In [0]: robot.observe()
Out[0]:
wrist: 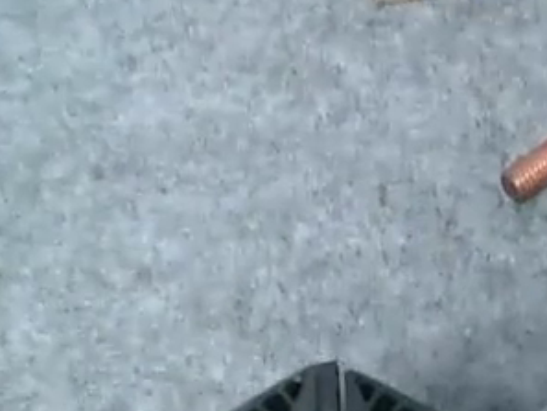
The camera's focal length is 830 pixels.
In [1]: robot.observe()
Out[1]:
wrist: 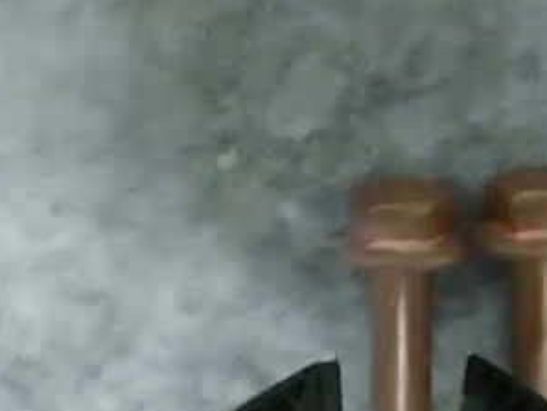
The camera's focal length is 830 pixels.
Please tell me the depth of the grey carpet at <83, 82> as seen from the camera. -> 139 mm
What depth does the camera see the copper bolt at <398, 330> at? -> 128 mm
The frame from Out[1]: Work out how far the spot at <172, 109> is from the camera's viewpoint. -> 137 mm
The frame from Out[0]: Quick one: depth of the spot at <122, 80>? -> 243 mm
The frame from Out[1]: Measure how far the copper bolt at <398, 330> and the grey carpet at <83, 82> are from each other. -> 63 mm
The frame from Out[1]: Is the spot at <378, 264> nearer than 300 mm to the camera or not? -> yes
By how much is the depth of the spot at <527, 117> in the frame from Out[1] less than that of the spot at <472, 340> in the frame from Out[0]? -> 62 mm
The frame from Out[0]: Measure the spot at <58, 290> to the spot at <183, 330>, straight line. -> 33 mm
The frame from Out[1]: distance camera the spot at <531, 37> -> 125 mm
